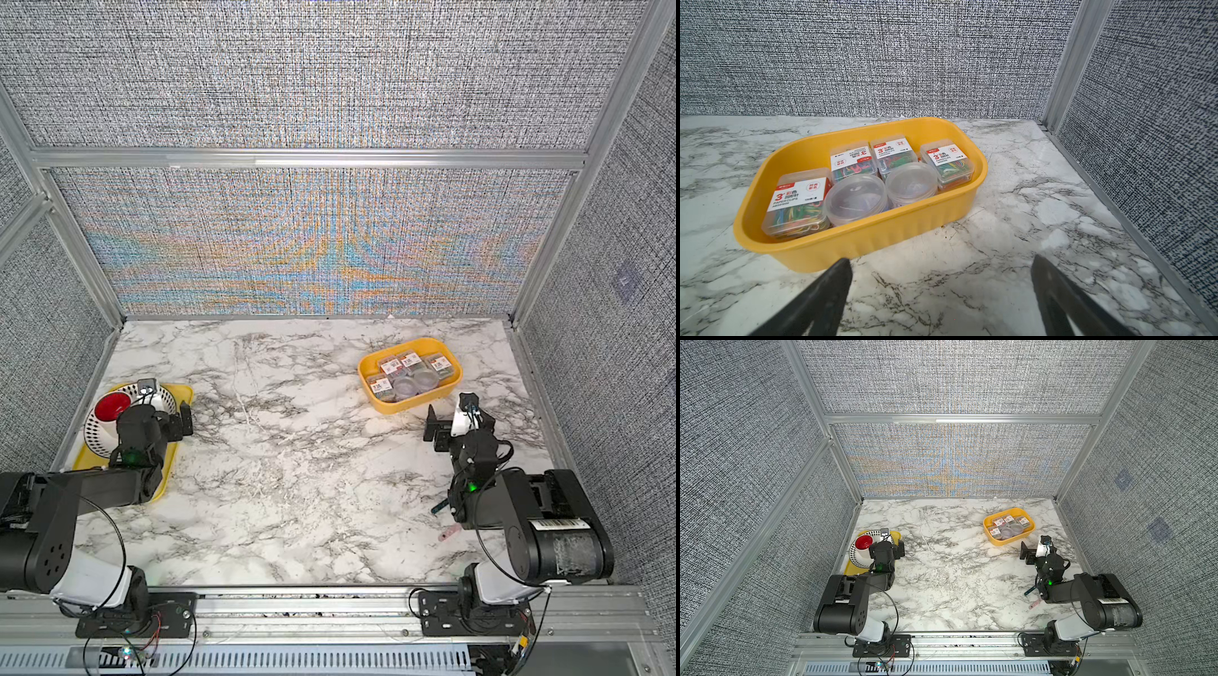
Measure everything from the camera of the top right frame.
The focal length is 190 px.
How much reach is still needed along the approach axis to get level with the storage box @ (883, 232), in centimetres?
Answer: ~7.8 cm.
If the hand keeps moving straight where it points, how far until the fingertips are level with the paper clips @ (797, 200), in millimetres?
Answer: ~99 mm.
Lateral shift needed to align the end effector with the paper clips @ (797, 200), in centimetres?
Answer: 15.5 cm left.
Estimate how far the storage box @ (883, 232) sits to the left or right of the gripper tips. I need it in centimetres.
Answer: 6.0 cm left.
